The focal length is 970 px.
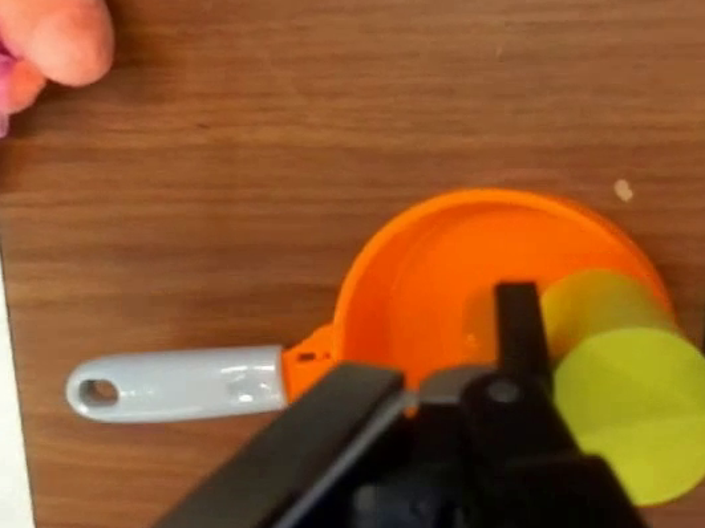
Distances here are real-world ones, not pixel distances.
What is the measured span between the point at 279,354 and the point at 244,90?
0.251 ft

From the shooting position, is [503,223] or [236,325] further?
[236,325]

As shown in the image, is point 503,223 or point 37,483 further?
point 37,483

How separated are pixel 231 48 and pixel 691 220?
0.137 m

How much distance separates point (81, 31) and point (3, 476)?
45.94 inches

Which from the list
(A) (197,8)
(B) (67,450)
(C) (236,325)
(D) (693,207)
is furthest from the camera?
(B) (67,450)

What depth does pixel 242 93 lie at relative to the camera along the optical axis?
11.18 inches

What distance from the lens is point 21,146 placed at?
31.3 cm

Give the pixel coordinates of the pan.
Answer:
(462, 255)

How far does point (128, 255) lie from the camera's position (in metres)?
0.310

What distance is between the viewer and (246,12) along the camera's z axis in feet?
0.911

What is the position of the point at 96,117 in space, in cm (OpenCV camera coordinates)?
(-7.6, -4.4, 30.1)

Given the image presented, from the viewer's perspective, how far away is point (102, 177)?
0.306m

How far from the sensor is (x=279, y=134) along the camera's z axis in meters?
0.284

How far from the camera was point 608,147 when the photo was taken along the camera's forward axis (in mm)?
254

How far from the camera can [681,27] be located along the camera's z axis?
24.1 centimetres

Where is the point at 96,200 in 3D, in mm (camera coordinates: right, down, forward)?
(-77, -19, 309)

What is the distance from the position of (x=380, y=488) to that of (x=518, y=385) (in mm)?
24
